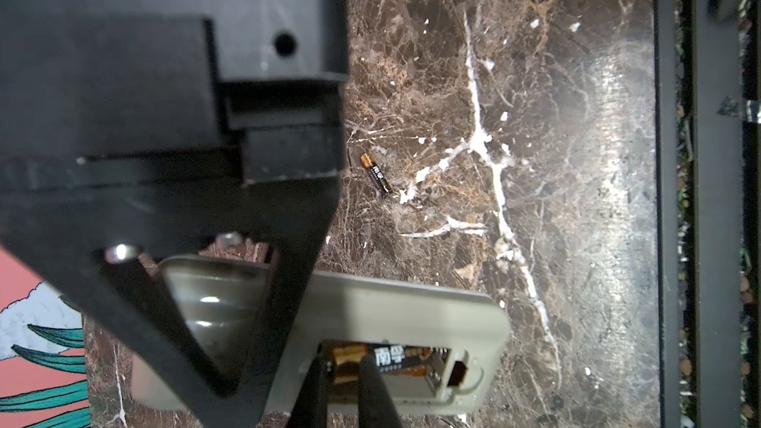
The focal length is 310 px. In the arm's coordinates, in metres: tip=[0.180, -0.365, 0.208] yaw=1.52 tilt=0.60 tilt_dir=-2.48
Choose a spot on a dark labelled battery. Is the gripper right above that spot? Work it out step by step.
Dark labelled battery: pixel (405, 358)
Going straight down, the gripper lands at: (344, 367)
Gap right in the image ≈ 0.016 m
Gap up in the image ≈ -0.003 m
Image right, in the arm's axes = (cos(yaw), sin(yaw)) = (cos(1.52), sin(1.52)) = (0.051, 0.999)
Image up, in the arm's axes = (-sin(yaw), cos(yaw)) = (-0.999, 0.051)
Move = gap right · image right + gap up · image up = 0.016 · (0.051, 0.999) + (-0.003) · (-0.999, 0.051) = (0.004, 0.016) m
Goal = tip + move = (0.180, -0.365) + (0.004, 0.016) = (0.184, -0.349) m
Distance to move = √(0.004² + 0.016²) = 0.016 m
Lined up (within 0.02 m)? 0.016 < 0.02, so yes
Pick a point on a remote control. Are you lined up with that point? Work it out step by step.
Remote control: pixel (385, 308)
Going straight down, the gripper lands at: (344, 367)
Gap right in the image ≈ 0.011 m
Gap up in the image ≈ 0.016 m
Image right, in the arm's axes = (cos(yaw), sin(yaw)) = (cos(1.52), sin(1.52)) = (0.051, 0.999)
Image up, in the arm's axes = (-sin(yaw), cos(yaw)) = (-0.999, 0.051)
Move = gap right · image right + gap up · image up = 0.011 · (0.051, 0.999) + 0.016 · (-0.999, 0.051) = (-0.015, 0.012) m
Goal = tip + move = (0.180, -0.365) + (-0.015, 0.012) = (0.165, -0.353) m
Distance to move = √((-0.015)² + 0.012²) = 0.019 m
Lined up (within 0.02 m)? 0.019 < 0.02, so yes
